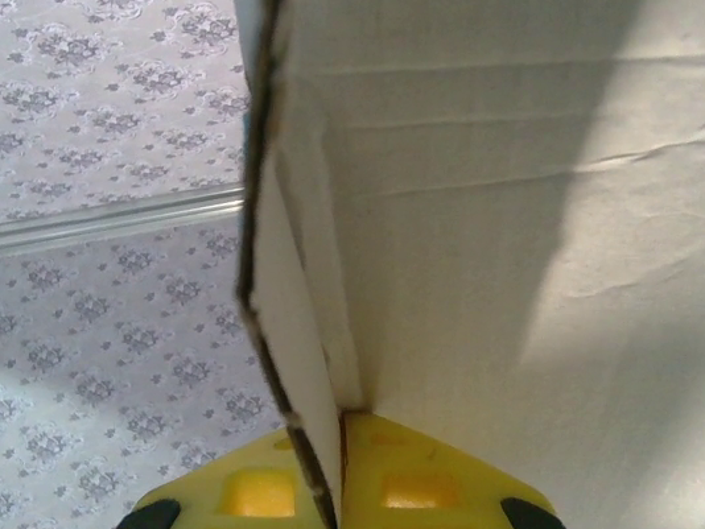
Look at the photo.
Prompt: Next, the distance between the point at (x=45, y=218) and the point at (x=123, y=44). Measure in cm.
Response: 37.0 centimetres.

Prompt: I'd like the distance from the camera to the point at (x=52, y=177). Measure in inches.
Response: 25.2 inches.

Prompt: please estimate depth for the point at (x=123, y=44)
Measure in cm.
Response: 46.6 centimetres.

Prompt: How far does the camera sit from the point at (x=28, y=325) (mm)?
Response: 704 millimetres.

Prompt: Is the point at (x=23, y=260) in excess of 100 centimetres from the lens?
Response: No.

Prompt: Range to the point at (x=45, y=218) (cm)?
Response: 72.2 centimetres.

